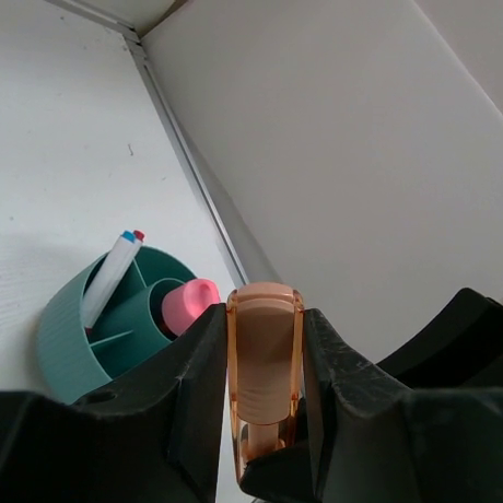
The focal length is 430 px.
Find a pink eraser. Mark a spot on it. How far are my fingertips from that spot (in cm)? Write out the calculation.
Where the fingertips would meet: pixel (266, 315), depth ~ 14.9 cm
Pink eraser: pixel (186, 303), depth ~ 33.1 cm
Ahead = object depth - fingertip depth = 33.1 - 14.9 = 18.2 cm
Right of the fingertips ~ -6.9 cm
Down from the fingertips ~ 1.1 cm
Total distance = sqrt(ahead**2 + right**2 + down**2) = sqrt(18.2**2 + (-6.9)**2 + 1.1**2) = 19.5 cm
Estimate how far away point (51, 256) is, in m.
0.425
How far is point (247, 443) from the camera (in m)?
0.159
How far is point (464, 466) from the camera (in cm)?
3.1
